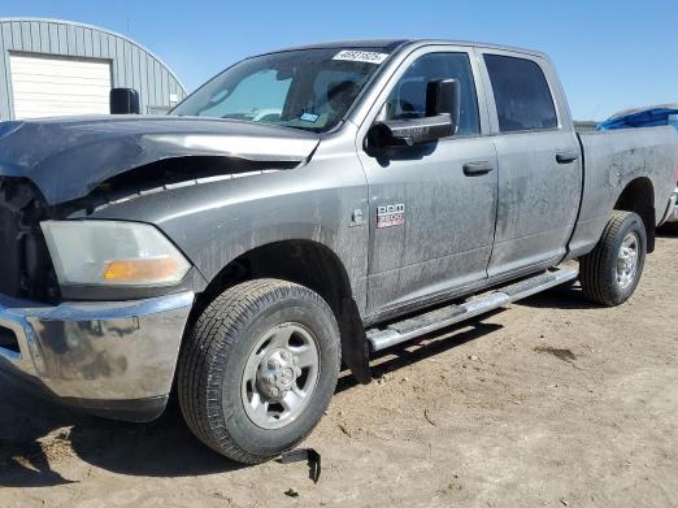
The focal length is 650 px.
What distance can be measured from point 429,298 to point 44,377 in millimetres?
2150

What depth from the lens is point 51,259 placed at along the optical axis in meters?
2.47

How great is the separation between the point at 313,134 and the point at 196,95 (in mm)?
1516

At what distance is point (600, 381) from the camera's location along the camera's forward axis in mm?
4164

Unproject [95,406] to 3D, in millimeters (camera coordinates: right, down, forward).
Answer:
(-972, 606, 2568)

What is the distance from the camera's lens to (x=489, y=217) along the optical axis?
4018mm

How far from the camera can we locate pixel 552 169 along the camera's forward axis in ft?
14.9

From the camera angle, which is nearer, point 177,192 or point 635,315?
point 177,192

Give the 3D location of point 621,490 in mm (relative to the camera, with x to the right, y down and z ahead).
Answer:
(1237, 1036, 2885)

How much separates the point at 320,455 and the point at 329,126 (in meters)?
1.62

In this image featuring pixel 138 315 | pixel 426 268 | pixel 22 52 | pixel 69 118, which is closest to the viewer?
pixel 138 315

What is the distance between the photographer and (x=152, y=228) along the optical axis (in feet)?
8.04

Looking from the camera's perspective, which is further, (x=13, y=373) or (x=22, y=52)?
(x=22, y=52)

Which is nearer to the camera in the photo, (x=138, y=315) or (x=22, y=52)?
(x=138, y=315)

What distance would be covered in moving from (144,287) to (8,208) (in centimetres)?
77

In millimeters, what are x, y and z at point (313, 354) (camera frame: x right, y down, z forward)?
(-121, 476, 3093)

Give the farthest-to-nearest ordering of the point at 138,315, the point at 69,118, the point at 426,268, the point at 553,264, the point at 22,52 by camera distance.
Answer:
the point at 22,52 > the point at 553,264 > the point at 426,268 > the point at 69,118 > the point at 138,315

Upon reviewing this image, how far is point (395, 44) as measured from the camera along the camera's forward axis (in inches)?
149

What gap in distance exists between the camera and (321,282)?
3.33 metres

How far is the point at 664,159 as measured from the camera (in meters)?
5.97

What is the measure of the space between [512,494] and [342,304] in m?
1.18

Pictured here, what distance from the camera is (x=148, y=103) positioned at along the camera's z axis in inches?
955

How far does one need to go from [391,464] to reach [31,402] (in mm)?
2039
